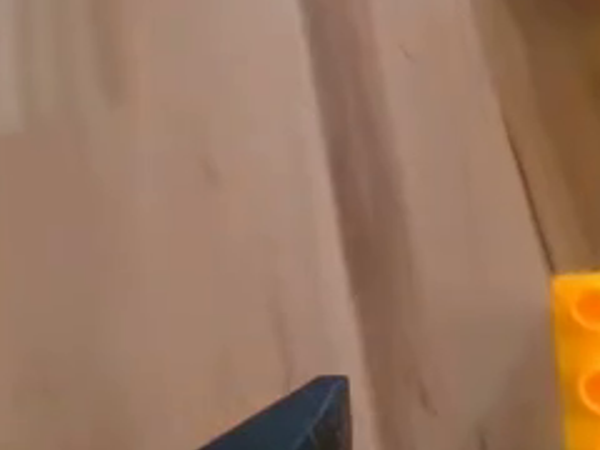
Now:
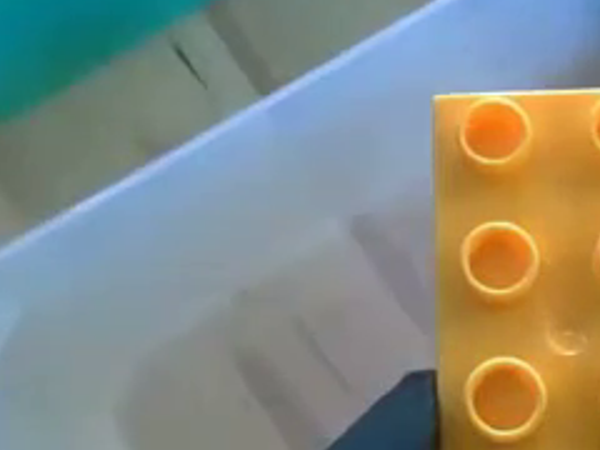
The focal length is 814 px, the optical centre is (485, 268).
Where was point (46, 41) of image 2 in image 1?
out of view
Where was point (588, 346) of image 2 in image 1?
moved
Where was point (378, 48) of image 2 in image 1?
out of view
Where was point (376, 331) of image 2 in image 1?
out of view
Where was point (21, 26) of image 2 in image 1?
out of view
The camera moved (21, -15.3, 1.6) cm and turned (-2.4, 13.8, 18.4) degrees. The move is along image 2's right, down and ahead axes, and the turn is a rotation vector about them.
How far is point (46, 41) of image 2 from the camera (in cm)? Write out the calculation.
In image 1: out of view, so can't triangulate
Depth by eye ≈ 21.3 cm
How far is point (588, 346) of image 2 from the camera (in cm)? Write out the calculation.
In image 1: it moved, so can't triangulate
Depth by eye ≈ 9.2 cm
